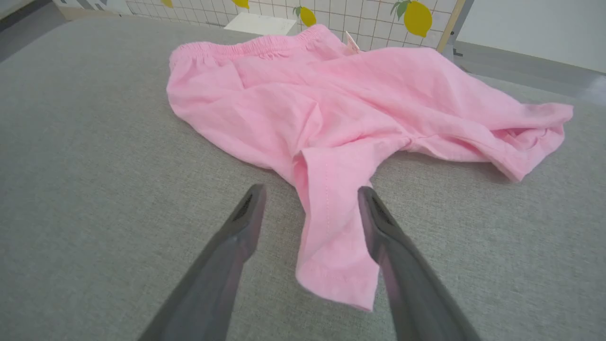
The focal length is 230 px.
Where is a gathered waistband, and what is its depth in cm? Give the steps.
Pixel: (268, 44)
Endpoints: (170, 57), (331, 33)
Size in the image = √((331 - 170)² + (57 - 33)²) = 163 px
True size ≈ 18.0 cm
Depth = focal length · true size / size in the image = 230 · 18.0 / 163 = 25.4 cm
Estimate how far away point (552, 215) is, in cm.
17.5
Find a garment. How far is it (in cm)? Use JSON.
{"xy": [310, 108], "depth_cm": 18.9}
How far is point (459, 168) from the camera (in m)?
0.200
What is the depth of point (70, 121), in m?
0.246
